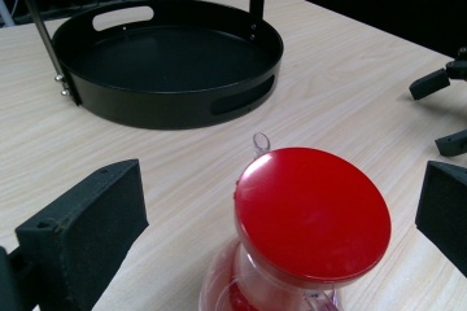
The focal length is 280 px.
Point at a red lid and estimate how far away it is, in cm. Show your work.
Location: (311, 215)
Opposite edges: (236, 218), (388, 218)
Apparent size = 388 - 236 = 152 px
True size ~ 4.2 cm
Distance from the camera = focal length * true size / apparent size = 280 * 4.2 / 152 = 7.7 cm
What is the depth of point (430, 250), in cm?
20.3
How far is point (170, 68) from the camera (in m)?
0.345
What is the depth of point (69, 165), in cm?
22.6
